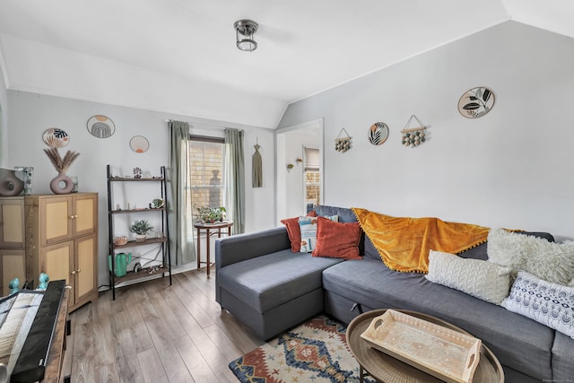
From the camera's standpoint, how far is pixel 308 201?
5.53 m

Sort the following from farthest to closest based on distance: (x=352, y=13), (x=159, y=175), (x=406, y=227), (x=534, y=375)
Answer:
(x=159, y=175), (x=406, y=227), (x=352, y=13), (x=534, y=375)

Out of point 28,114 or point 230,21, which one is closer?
point 230,21

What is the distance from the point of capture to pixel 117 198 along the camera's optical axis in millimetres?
3037

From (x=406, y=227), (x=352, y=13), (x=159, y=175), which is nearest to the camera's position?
(x=352, y=13)

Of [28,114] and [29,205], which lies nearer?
[29,205]

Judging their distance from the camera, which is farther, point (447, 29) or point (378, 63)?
point (378, 63)

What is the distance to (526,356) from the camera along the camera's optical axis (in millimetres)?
1309

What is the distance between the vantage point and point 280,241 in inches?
114

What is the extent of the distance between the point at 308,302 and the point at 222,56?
2.51 meters

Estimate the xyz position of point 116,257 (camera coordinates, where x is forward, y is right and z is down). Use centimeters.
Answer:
(293, -198, 77)

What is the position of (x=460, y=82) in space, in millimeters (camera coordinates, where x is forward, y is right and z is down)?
(2289, 1571, -983)

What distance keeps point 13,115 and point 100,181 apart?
0.93m

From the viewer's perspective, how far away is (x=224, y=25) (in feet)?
6.69

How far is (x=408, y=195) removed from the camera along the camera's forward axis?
268 centimetres

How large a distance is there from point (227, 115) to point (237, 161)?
2.31ft

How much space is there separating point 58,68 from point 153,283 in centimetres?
251

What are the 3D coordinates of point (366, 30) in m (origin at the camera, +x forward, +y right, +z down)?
(2.13, 0.67, -1.35)

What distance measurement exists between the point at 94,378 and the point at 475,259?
276 cm

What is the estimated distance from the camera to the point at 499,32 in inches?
81.0

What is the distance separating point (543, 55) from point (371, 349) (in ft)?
7.96

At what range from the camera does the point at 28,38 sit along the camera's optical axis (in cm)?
219

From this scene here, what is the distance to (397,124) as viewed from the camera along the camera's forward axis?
9.01 ft
